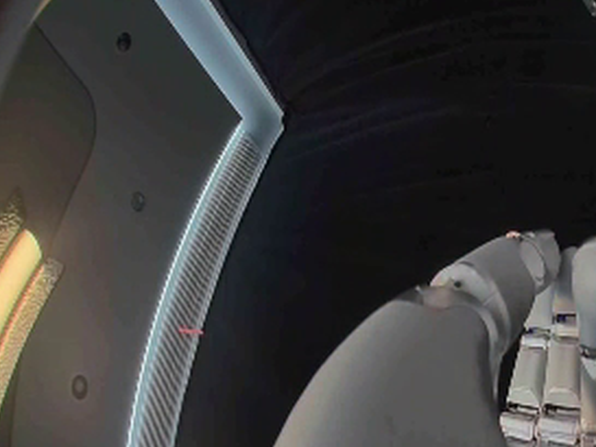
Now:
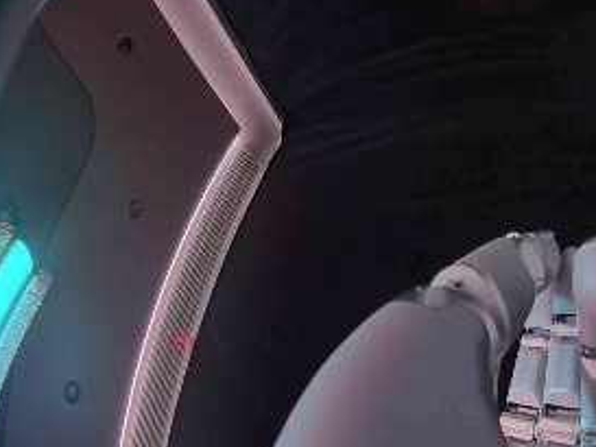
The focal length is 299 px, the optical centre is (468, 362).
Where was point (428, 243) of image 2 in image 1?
[435, 223]
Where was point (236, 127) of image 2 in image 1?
[238, 117]
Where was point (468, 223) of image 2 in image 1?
[473, 203]
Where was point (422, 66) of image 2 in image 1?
[423, 49]
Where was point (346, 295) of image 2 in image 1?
[353, 278]
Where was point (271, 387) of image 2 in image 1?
[280, 372]
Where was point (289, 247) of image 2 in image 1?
[294, 233]
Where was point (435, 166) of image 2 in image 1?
[439, 148]
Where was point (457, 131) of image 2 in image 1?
[460, 113]
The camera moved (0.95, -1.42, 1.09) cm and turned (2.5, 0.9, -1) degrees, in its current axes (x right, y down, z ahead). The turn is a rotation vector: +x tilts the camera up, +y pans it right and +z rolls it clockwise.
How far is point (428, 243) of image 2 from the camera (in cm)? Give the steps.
Match in image 1: (435, 223)
Lens distortion: too large to triangulate
Depth ≈ 91.5 cm
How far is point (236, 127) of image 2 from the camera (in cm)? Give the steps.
Match in image 1: (238, 117)
Lens distortion: too large to triangulate
Depth ≈ 126.4 cm
